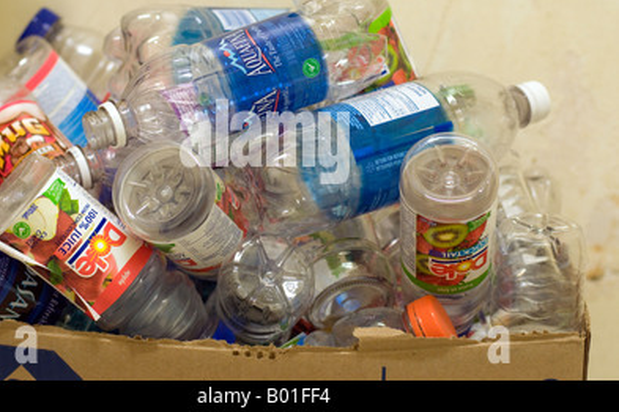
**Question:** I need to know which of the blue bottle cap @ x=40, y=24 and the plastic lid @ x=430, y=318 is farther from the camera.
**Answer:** blue bottle cap

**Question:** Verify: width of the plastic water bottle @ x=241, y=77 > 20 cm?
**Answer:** No

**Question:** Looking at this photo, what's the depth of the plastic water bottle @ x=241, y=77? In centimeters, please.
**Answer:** 80.8

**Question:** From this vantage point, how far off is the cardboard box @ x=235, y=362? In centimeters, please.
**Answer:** 74.7

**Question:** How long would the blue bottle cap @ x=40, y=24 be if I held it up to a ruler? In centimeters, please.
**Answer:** 4.4

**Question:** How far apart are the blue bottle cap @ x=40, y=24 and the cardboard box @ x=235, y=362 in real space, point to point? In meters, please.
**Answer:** 0.411

